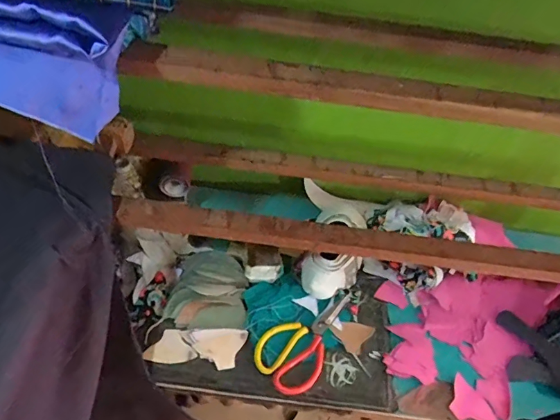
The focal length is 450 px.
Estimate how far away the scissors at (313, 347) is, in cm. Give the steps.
Edge pixels: (345, 294), (306, 391)
Real size parallel to the image plane ≈ 17.6 cm
Apparent size = √((345 - 306)² + (391 - 294)²) = 105 px
Distance from the camera = focal length · real size / apparent size = 450 · 17.6 / 105 = 75.4 cm
